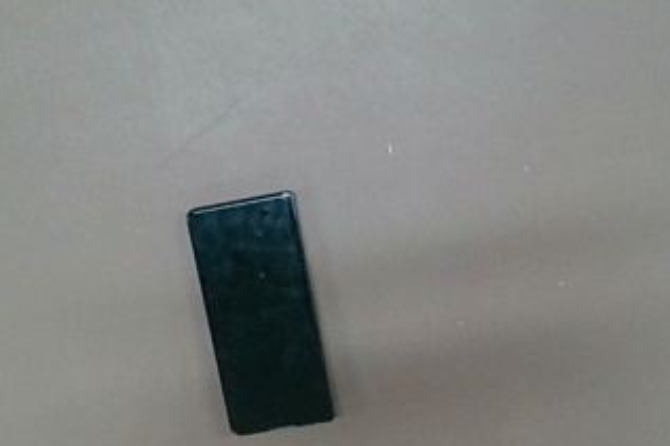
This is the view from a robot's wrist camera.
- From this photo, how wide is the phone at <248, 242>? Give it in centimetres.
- About 7.2 cm.
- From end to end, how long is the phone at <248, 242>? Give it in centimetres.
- About 15.6 cm.
